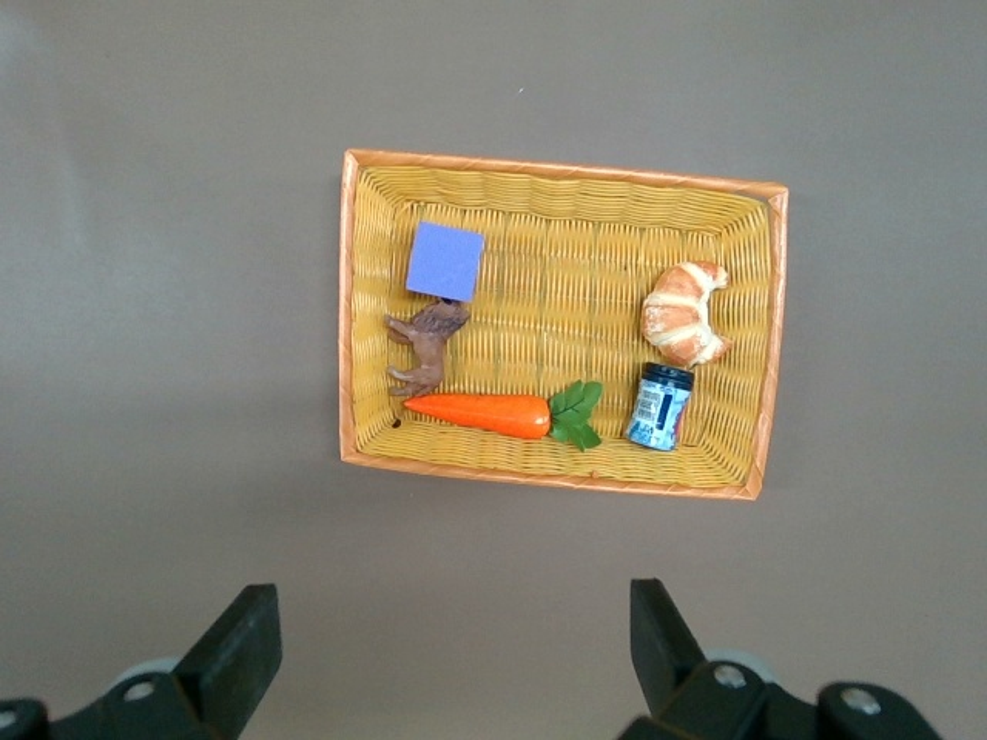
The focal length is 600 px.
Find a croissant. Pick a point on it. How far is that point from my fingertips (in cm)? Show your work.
Where the fingertips would meet: at (457, 589), depth: about 16.4 cm
Croissant: at (676, 307), depth: about 54.8 cm
Ahead = object depth - fingertip depth = 54.8 - 16.4 = 38.4 cm
Right of the fingertips: about 17.6 cm
Down from the fingertips: about -11.9 cm
Distance = sqrt(ahead^2 + right^2 + down^2) = sqrt(38.4^2 + 17.6^2 + (-11.9)^2) = 43.9 cm
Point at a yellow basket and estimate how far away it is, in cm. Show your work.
Pixel: (580, 239)
Edges: (340, 309), (778, 342)
Apparent size = sqrt((778 - 340)^2 + (342 - 309)^2) = 439 px
Physical size: about 39.6 cm
Depth = focal length * physical size / apparent size = 600 * 39.6 / 439 = 54.1 cm
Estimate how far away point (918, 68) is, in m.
0.567
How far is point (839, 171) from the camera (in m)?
0.579
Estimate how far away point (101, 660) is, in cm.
64.2
